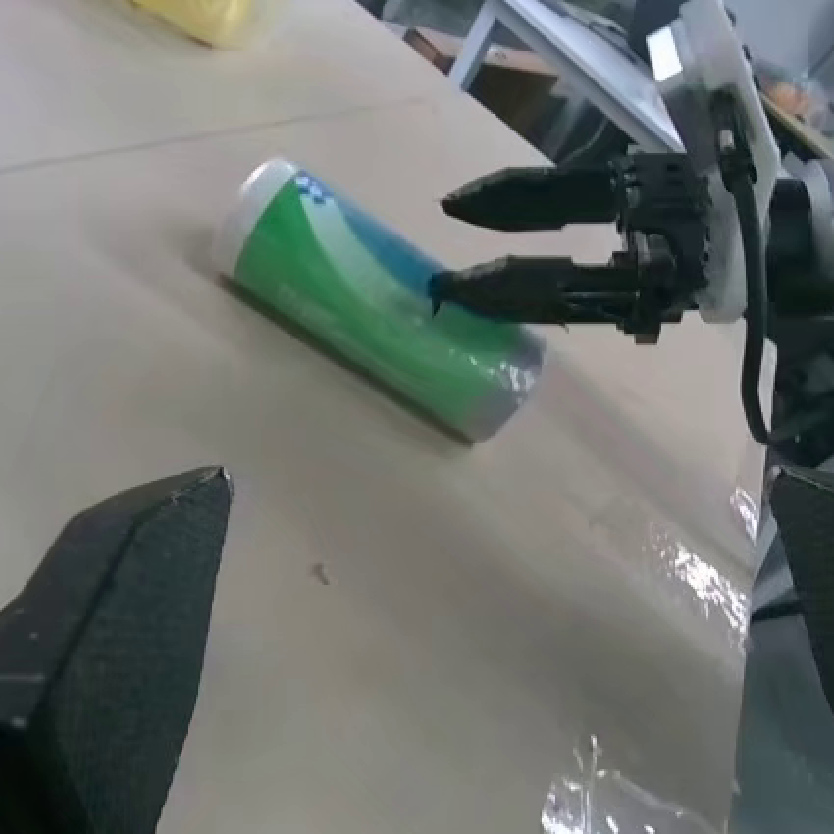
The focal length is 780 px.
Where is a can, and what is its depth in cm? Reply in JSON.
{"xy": [307, 254], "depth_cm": 30.5}
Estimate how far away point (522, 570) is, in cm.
28.9
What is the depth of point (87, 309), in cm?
25.6
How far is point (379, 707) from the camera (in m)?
0.213
